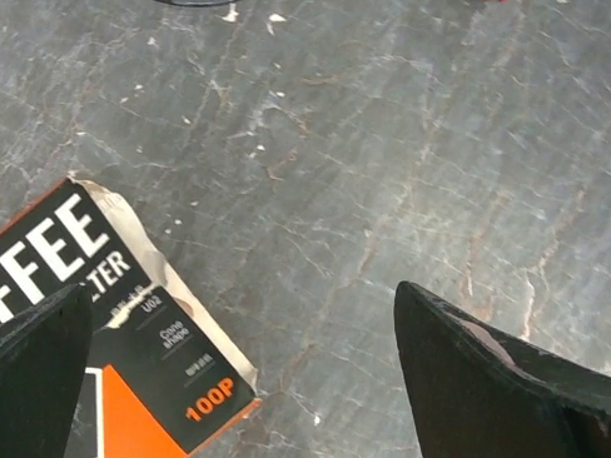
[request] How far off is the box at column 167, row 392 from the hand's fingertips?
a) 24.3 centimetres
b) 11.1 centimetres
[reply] b
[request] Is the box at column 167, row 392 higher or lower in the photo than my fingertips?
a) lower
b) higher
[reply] a
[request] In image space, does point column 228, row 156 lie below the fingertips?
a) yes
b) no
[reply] b
